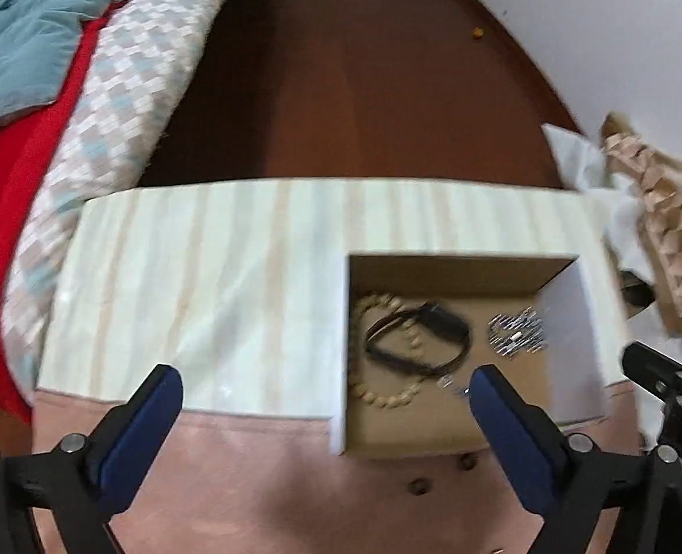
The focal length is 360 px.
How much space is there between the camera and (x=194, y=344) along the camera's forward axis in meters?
0.264

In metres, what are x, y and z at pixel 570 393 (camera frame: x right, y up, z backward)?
(0.175, -0.089, -0.222)

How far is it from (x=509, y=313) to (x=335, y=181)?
0.197 metres

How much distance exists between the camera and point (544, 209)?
0.326 metres

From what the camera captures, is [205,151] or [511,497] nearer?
[511,497]

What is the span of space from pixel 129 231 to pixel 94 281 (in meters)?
0.061

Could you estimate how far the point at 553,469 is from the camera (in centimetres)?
6.2

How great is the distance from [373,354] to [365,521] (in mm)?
127

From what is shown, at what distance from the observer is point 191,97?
1.040 m

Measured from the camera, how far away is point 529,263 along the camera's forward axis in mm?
231

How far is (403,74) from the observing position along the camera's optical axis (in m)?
1.097

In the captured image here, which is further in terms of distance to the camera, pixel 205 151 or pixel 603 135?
pixel 205 151

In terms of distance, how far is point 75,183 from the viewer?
0.313 metres

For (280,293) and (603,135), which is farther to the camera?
(603,135)

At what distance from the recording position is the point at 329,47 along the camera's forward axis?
1164mm

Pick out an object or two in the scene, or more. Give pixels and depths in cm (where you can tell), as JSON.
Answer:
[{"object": "cream striped cloth", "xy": [216, 288], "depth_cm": 28.5}, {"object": "dark strap-like band", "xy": [417, 344]}, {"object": "pale wooden bead string", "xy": [382, 400]}, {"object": "bunched silver chain", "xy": [517, 333]}, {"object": "open white-walled cardboard box", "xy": [497, 361]}]

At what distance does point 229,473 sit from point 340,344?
13.8 cm

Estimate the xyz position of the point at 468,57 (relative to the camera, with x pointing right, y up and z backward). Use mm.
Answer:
(521, 866, -1171)
